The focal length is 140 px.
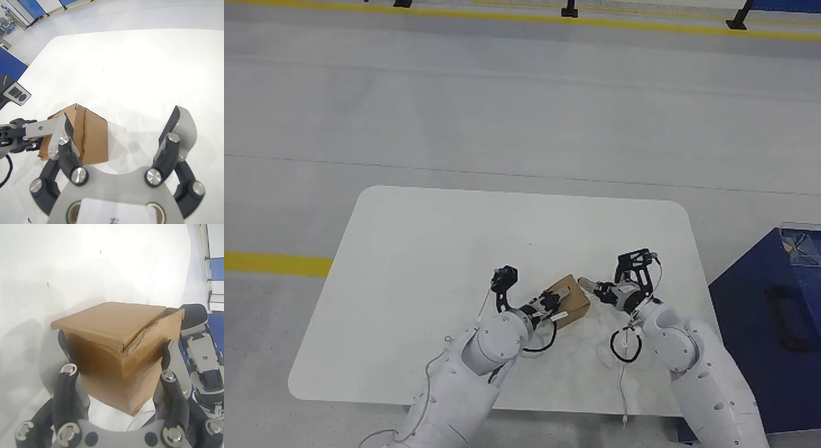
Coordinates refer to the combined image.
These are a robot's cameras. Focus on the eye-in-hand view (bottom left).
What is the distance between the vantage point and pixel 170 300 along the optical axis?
0.388m

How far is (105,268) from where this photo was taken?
17.6 cm

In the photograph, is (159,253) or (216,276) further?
(216,276)

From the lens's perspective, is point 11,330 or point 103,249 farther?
point 103,249

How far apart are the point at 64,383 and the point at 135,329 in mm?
59

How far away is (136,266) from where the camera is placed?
0.229m

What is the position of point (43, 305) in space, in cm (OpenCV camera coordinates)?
(-5.9, -2.6, 12.7)

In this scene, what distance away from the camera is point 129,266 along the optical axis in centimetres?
21.4

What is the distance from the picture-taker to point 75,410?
72 mm

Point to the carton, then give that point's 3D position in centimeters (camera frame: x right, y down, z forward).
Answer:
(118,359), at (0.4, 1.6, 9.4)

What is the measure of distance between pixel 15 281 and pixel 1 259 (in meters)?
0.016

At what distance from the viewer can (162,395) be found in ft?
0.263

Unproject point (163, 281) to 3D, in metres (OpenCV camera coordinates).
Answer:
(0.119, -0.127, 0.324)

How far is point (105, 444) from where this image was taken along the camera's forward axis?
5.5cm

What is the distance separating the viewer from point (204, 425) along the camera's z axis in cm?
6.4

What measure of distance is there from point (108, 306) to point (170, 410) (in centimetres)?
12.2

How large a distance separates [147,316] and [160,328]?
0.016 meters

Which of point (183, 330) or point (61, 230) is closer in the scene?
point (61, 230)
